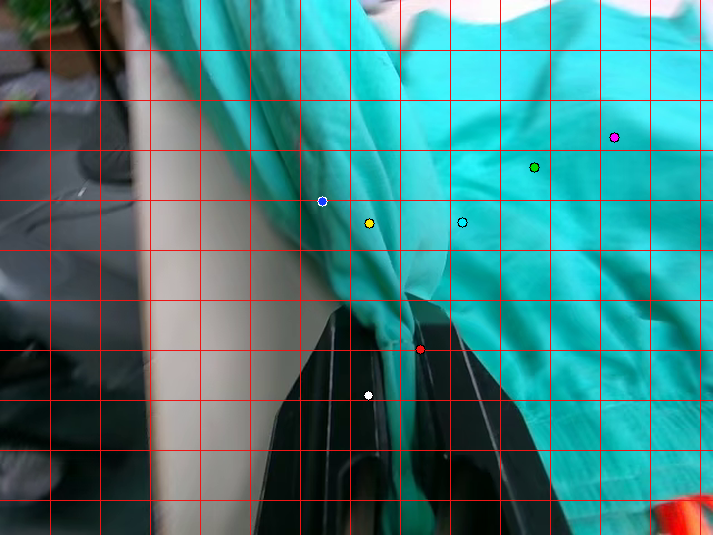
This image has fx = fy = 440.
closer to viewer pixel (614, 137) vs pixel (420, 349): Pixel (420, 349).
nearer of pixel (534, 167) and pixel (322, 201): Pixel (322, 201).
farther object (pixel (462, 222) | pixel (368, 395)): Pixel (462, 222).
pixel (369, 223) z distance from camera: 7.5 centimetres.
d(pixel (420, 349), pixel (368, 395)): 1.2 centimetres.
